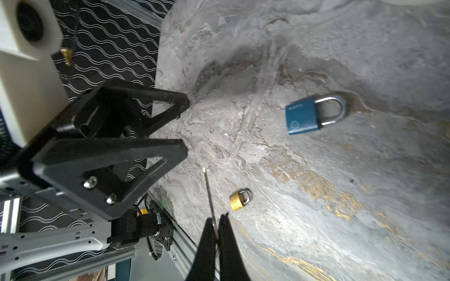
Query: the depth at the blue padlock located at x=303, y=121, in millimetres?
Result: 187 mm from the camera.
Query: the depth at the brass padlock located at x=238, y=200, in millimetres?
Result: 259 mm from the camera.
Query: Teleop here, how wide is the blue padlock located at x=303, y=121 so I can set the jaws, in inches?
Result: 1.4 in
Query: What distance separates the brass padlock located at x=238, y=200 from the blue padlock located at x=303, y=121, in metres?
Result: About 0.153 m, straight-line.
